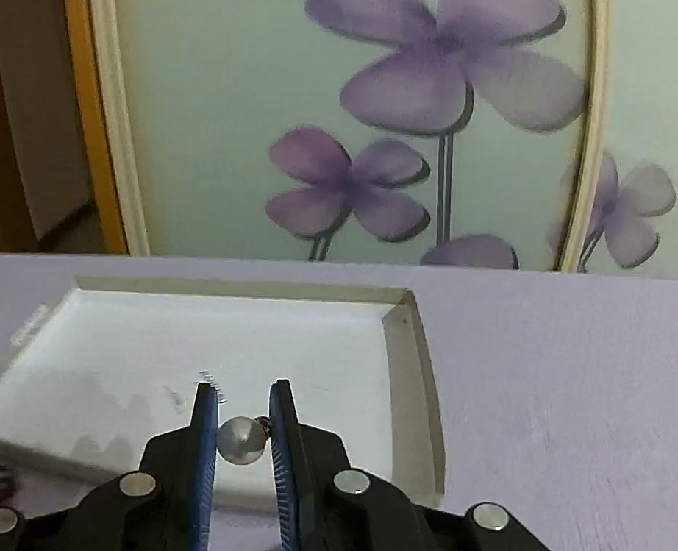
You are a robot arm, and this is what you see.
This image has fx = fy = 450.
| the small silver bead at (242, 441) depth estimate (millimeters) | 110 |
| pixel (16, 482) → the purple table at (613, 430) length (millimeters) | 388 |
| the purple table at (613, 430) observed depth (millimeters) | 263 |
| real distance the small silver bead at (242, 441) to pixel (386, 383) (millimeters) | 203 |
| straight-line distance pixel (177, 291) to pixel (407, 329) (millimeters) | 188 |
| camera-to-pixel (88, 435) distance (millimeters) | 238 |
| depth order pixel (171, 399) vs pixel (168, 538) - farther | pixel (171, 399) |
